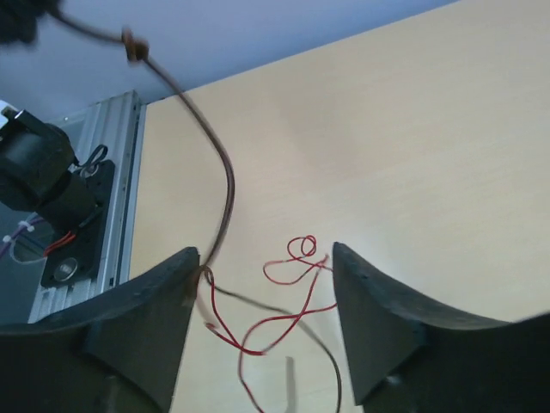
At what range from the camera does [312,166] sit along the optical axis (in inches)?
16.45

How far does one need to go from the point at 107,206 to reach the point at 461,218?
422mm

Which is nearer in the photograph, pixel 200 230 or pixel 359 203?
pixel 359 203

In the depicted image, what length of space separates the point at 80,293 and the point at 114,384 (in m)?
0.367

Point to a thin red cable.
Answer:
(295, 259)

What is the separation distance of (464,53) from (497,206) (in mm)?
264

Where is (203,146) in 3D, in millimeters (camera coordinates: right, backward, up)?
(-107, -497, 91)

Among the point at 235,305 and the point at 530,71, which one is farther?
the point at 530,71

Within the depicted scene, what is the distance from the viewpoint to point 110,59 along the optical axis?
58.3 centimetres

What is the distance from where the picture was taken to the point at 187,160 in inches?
19.18

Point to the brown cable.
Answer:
[229,185]

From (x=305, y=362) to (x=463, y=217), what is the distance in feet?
0.667

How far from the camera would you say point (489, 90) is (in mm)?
417

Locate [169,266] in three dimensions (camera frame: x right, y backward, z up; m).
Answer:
(-0.036, -0.115, -0.019)

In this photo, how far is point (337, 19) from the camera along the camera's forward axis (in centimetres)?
60.0

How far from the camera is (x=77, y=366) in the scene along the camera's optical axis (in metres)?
0.060

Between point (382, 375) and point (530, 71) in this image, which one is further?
point (530, 71)

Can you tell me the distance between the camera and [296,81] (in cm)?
53.3

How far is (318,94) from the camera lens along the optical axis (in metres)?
0.500
